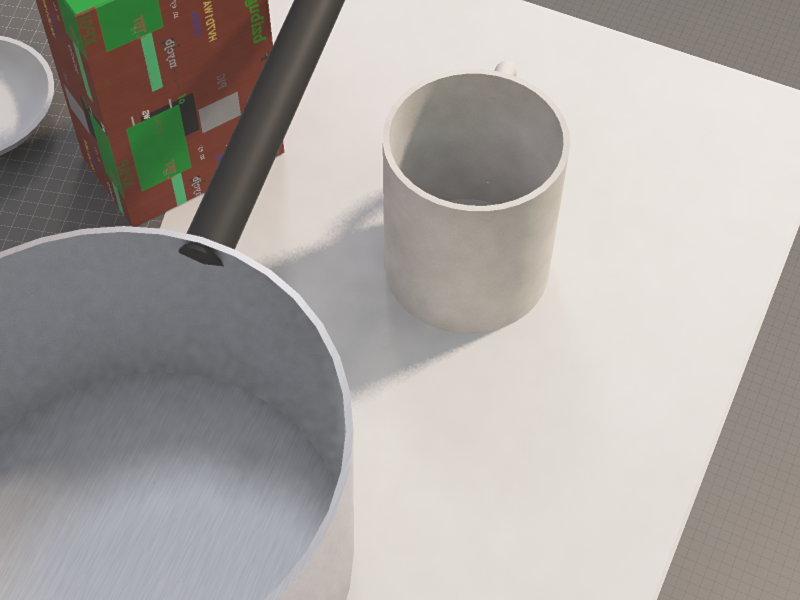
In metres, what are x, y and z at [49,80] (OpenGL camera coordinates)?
(-0.196, 0.123, -0.741)

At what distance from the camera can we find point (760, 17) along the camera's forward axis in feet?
5.886

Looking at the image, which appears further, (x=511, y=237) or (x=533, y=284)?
(x=533, y=284)

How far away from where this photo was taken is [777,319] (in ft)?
4.983

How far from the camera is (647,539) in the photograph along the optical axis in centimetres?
61.1

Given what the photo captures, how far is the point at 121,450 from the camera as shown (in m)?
0.631

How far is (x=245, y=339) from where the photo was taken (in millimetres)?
610

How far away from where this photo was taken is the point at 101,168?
0.705 meters

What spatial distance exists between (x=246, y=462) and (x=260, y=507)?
0.025 metres

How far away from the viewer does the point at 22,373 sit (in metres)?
0.619

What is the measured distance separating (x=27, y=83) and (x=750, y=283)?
418mm

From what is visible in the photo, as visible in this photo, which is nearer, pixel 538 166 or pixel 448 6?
pixel 538 166

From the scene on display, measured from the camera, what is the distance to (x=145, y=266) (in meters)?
0.585

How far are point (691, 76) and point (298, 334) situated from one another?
33.2 centimetres

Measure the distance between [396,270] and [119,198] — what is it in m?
0.157

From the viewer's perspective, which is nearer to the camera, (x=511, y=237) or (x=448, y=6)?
(x=511, y=237)

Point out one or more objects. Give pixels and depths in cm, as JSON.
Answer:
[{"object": "mug", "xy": [472, 164], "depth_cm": 69.4}]

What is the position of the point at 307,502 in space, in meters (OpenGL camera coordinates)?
(-0.043, -0.094, -0.616)
